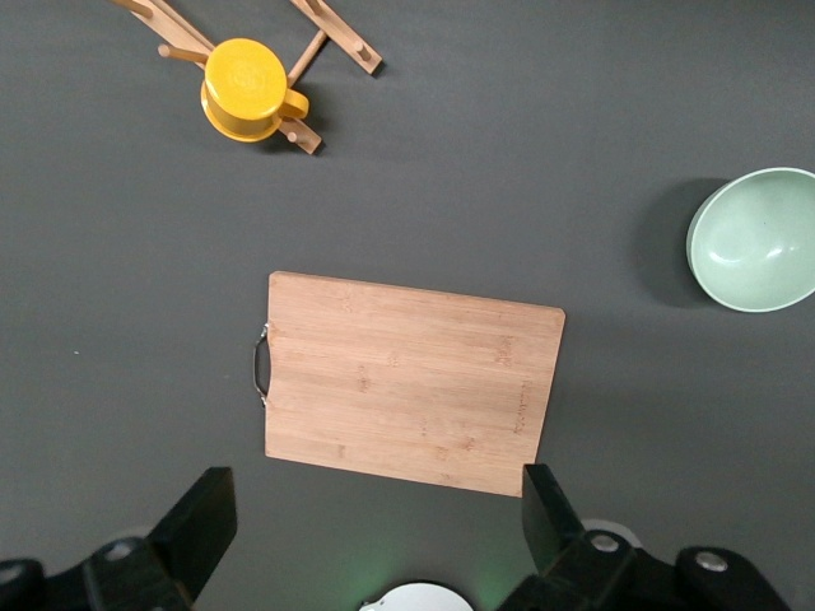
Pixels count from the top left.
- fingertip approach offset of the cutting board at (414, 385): 404 millimetres
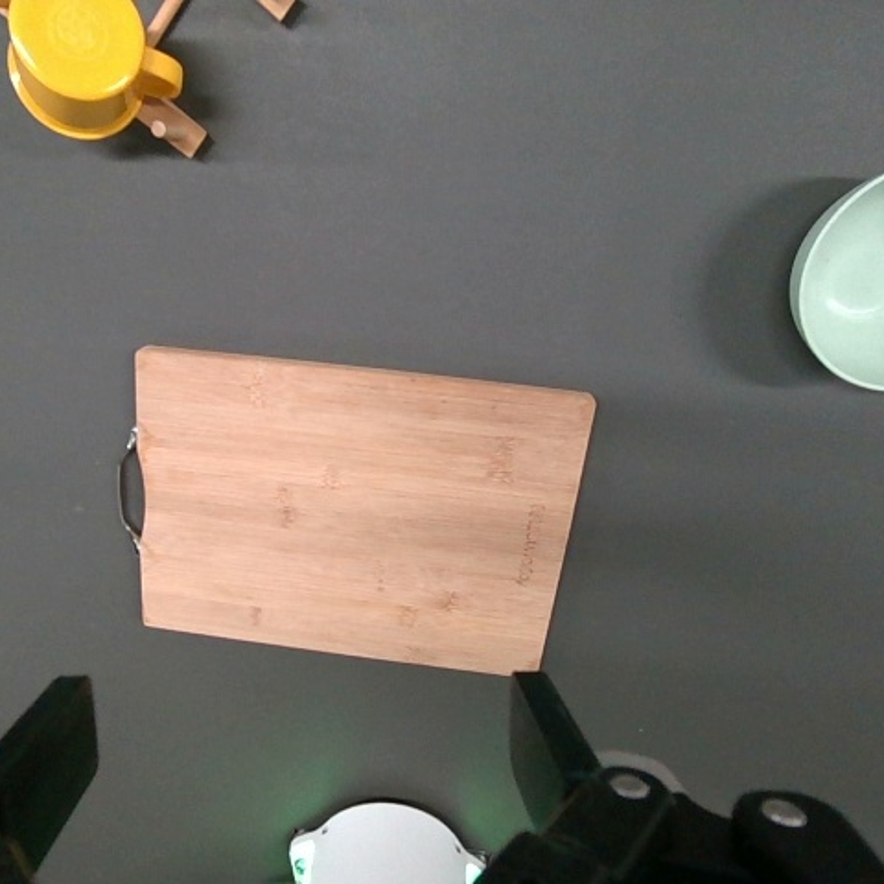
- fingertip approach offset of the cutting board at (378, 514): 376 millimetres
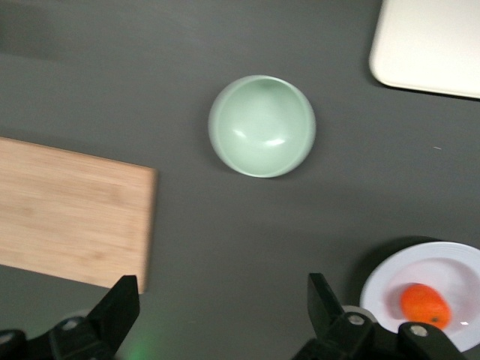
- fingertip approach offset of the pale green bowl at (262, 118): 279 millimetres
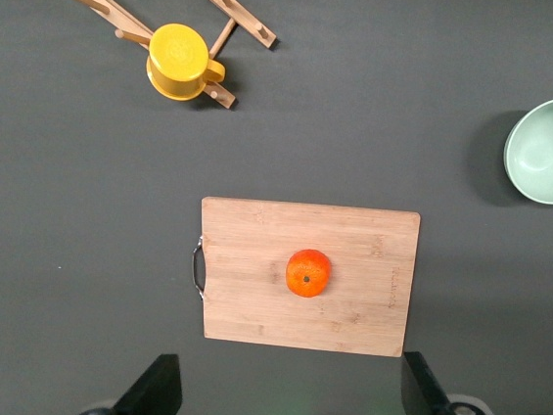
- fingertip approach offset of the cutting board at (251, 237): 426 millimetres
